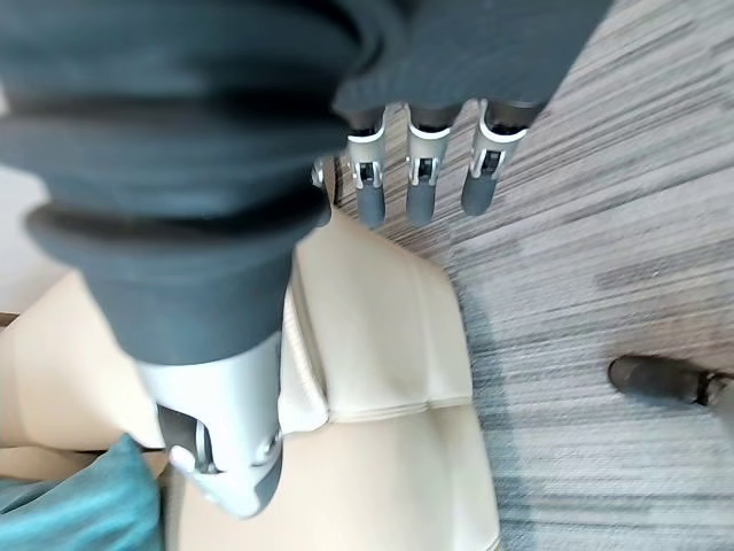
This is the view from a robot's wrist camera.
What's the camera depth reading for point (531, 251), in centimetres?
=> 63.1 cm
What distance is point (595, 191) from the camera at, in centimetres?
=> 59.4 cm
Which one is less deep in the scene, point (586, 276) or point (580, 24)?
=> point (580, 24)
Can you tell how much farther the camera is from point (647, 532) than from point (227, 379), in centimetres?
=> 43.1 cm
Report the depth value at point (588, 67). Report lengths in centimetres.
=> 62.8 cm
